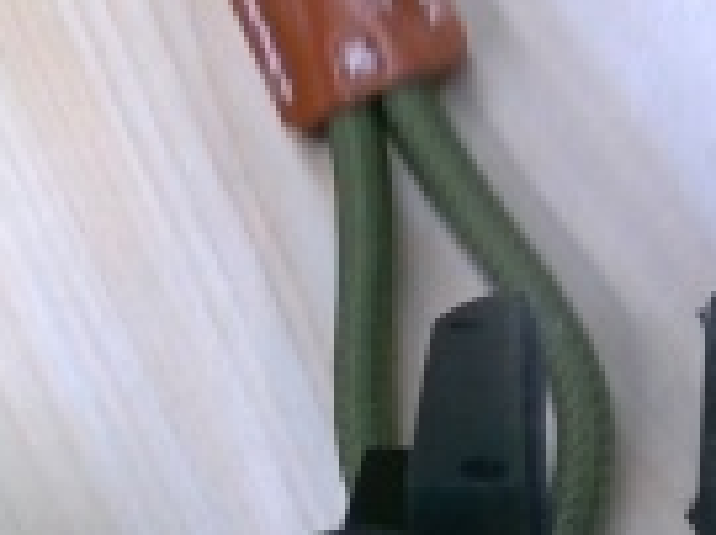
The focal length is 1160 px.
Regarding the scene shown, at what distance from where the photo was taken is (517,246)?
0.473 ft

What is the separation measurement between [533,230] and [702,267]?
22mm

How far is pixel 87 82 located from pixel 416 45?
5.0 centimetres

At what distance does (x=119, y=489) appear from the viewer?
0.158 metres

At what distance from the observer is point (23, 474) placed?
6.43 inches

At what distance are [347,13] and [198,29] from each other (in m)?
0.025

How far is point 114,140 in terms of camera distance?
168 millimetres

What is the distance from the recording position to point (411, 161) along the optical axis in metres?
0.150

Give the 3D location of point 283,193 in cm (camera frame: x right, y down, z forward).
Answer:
(-0.9, -1.0, 15.8)

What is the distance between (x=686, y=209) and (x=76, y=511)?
0.090 metres

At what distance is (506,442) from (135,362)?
3.62 inches

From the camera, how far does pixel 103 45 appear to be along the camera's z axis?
171 mm

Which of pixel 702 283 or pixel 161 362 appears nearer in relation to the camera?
pixel 702 283

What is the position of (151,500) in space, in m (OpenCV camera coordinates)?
(-0.027, 0.031, 0.156)

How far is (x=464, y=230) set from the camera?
14.6 cm

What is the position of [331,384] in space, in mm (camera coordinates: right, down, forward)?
(-3, 15, 150)

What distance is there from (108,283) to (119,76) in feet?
0.097

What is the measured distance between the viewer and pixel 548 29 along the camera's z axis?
0.149m

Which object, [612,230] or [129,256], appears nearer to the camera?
[612,230]

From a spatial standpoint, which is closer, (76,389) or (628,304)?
(628,304)

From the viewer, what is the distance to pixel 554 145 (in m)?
0.147
